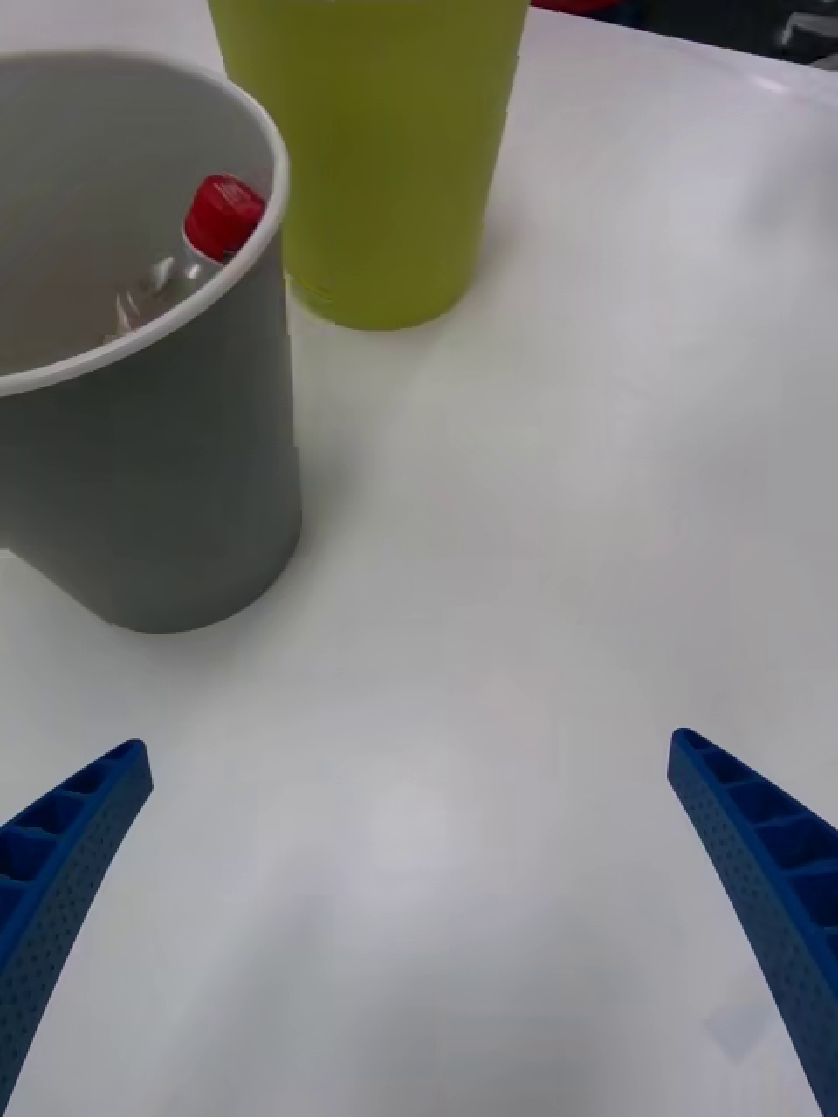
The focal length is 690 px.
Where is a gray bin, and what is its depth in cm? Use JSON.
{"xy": [159, 438], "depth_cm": 25.2}
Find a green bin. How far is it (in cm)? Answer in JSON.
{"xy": [391, 159], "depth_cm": 40.8}
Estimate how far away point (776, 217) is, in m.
0.594
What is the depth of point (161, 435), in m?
0.251
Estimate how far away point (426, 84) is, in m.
0.372
